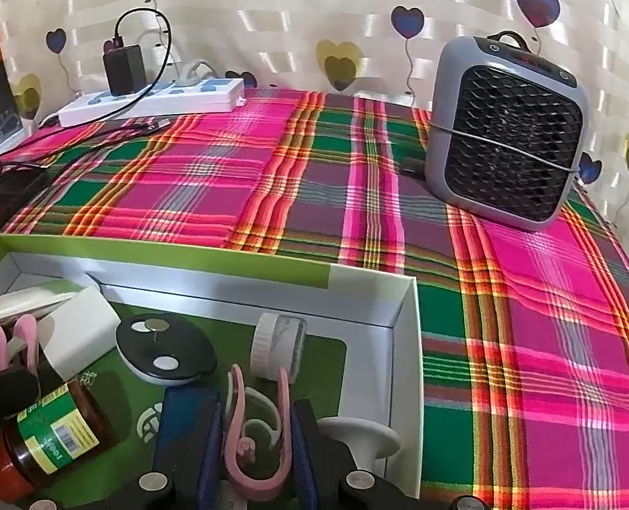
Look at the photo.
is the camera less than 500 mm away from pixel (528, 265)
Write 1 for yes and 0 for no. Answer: 1
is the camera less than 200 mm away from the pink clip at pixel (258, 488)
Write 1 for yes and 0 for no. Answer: 1
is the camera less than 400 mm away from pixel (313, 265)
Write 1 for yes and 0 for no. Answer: 1
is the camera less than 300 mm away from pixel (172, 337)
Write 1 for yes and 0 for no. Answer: 1
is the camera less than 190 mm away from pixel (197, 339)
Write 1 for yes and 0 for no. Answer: 1
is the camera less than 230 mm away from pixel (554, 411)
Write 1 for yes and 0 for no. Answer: 1
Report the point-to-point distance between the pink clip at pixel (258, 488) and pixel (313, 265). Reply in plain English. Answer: It comes to 92 mm.
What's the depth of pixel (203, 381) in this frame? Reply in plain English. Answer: 140 mm or so.
